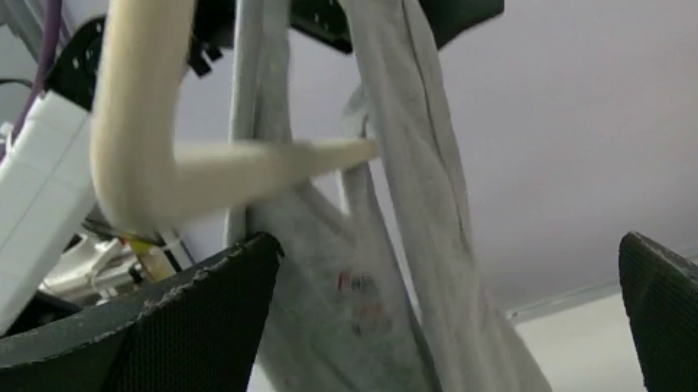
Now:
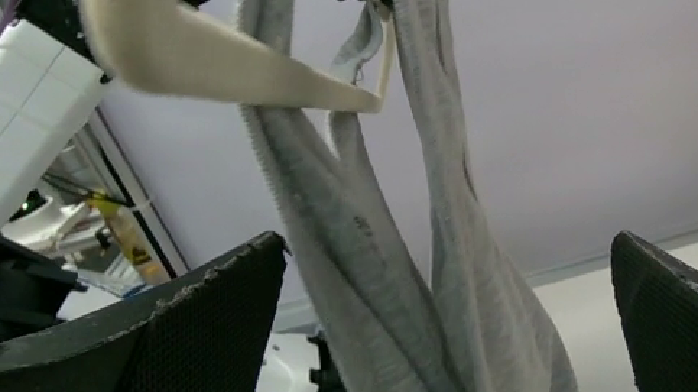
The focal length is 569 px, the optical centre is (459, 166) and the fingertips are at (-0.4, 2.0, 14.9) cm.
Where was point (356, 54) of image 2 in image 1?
[363, 104]
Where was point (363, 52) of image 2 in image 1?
[368, 106]
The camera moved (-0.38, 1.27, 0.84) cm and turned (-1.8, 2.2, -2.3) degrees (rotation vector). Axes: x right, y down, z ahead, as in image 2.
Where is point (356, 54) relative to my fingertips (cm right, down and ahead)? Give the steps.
Match in image 1: (363, 104)
Lens distortion: small
With the camera's turn undone = (363, 104) rotated by (1.8, -2.2, 2.3) degrees = (343, 81)
Disparity in y = 81 - 54 = 27 px
Pixels from centre = 81 - 166 = -85 px
Depth = (focal length · move down - pixels from centre · move ahead) / disparity = (569 · 1.27 - (-85) · 0.84) / 27 = (722.63 - (-71.4)) / 27 = 794.03 / 27 = 29.4 cm
Right of the camera = (x - centre x) · depth / focal length = (356 - 459) · 29.4 / 569 = -5.3 cm
Down from the camera = (y - centre y) · depth / focal length = (54 - 166) · 29.4 / 569 = -5.8 cm
Offset = (right, down, depth) - fingertips = (-5.3, -5.8, 29.4) - (-0.4, 2.0, 14.9) = (-4.9, -7.8, 14.5) cm
Is that point where the fingertips would close? no
